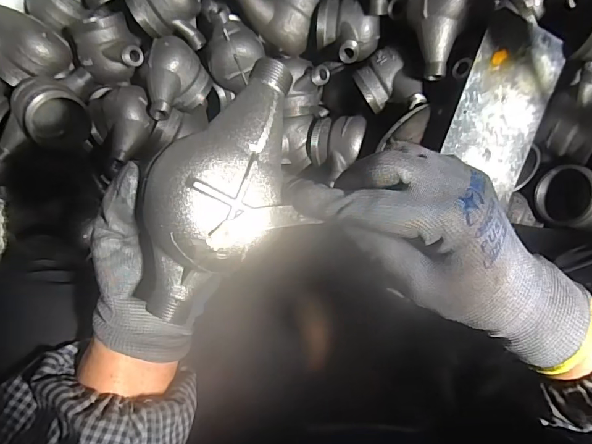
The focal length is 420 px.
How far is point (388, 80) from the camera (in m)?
0.533
